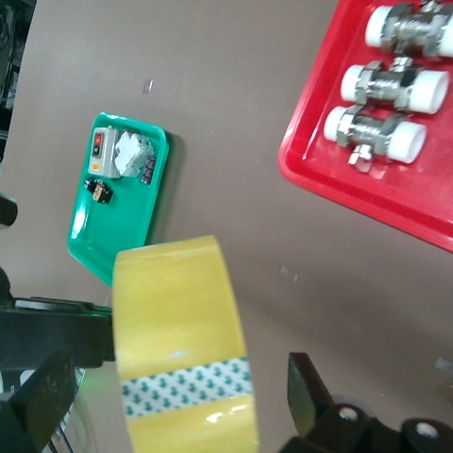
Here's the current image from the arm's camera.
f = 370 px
Operator: lateral offset of the red tray located at x=434, y=198 from the gripper fingers?
Robot: Right: 25.8 cm
Operator: 10 cm forward along the gripper axis — would that still leave it short of the red tray located at x=434, y=198? Yes or no?
Robot: Yes
